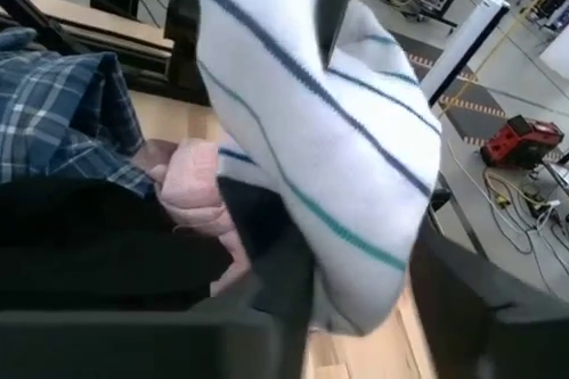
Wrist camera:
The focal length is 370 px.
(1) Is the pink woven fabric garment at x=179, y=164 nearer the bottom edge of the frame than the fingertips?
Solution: No.
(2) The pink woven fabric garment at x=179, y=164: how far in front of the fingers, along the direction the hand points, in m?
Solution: 0.258 metres.
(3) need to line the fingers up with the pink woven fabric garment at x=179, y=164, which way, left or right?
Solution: Left.
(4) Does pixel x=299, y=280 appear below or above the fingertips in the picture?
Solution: Below.
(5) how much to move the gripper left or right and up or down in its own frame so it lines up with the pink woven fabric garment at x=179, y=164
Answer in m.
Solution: Left by 0.156 metres and down by 0.064 metres.
